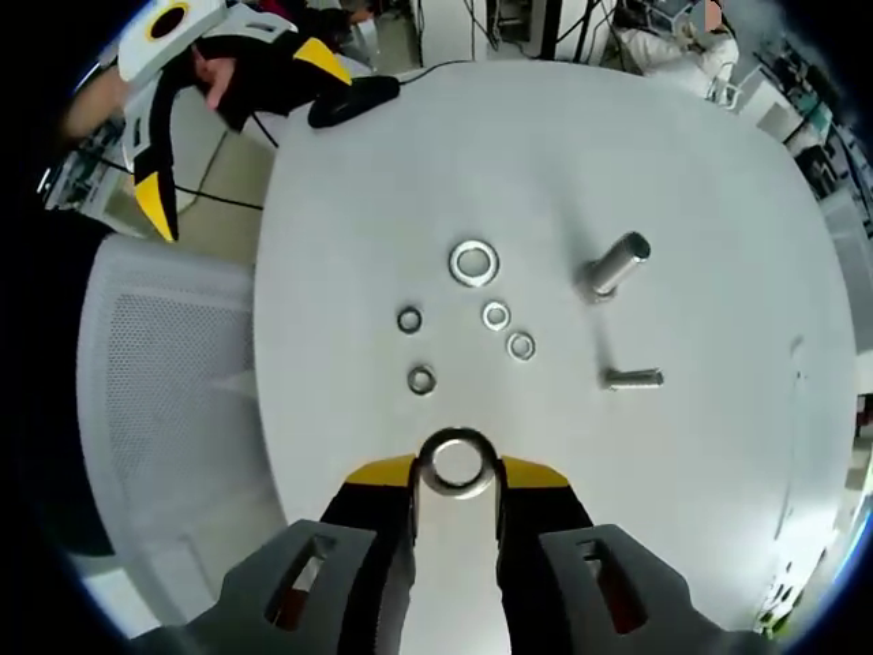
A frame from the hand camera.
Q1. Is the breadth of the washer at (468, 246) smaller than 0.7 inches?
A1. No

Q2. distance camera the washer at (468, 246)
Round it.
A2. 8 inches

